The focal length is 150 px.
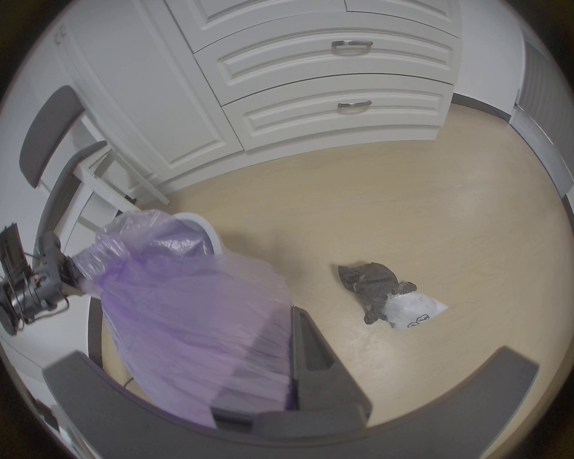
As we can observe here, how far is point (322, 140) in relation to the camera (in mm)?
513

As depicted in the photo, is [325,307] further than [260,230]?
No

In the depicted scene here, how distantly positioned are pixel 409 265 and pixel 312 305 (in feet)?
0.805

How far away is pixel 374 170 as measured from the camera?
446 mm

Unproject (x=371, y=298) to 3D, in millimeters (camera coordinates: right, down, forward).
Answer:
(123, 100, 199)

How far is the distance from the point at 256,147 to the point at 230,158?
0.126 meters

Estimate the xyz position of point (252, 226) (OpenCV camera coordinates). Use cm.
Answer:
(-10.5, -1.1, 46.1)

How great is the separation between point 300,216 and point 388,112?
46.8 cm

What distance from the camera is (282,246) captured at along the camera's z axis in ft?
1.334

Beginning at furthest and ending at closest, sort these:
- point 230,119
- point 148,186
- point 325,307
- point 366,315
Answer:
1. point 148,186
2. point 230,119
3. point 325,307
4. point 366,315

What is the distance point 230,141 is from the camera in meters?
0.492

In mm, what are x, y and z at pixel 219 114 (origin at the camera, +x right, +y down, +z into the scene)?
(-215, -366, 396)

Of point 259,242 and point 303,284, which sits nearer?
point 303,284

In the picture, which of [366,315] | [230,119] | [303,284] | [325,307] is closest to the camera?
[366,315]

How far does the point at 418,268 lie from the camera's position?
28.9 cm

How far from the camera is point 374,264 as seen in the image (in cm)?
26.4

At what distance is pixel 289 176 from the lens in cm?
52.2

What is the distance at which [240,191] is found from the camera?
550 millimetres

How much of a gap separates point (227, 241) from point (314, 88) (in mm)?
525

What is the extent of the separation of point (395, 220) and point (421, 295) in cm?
20.9

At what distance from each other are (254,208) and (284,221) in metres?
0.119

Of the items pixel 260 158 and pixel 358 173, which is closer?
pixel 358 173

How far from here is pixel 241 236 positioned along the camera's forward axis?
0.454 m
